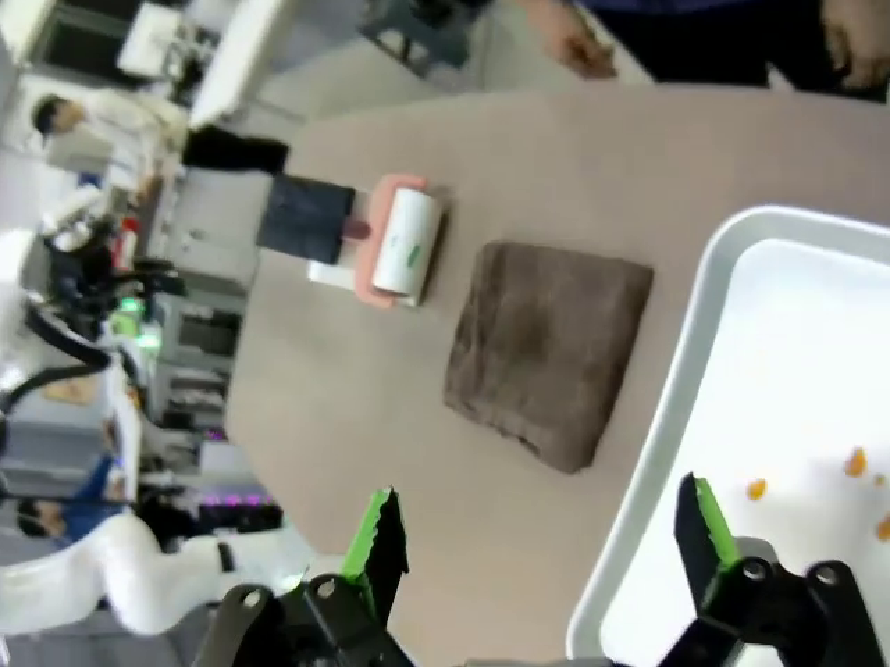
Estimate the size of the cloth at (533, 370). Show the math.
Actual size ~ 15.2 cm
Edge pixels: (513, 438), (569, 252)
Apparent size = sqrt((569 - 513)**2 + (438 - 252)**2) = 194 px
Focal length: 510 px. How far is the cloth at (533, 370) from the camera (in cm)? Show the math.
Depth = focal length * actual size / apparent size = 510 * 15.2 / 194 = 40.0 cm
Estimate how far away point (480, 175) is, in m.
0.482
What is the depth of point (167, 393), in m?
1.914
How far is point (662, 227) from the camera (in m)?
0.338
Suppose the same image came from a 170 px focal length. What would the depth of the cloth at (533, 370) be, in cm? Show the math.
Depth = focal length * actual size / apparent size = 170 * 15.2 / 194 = 13.3 cm
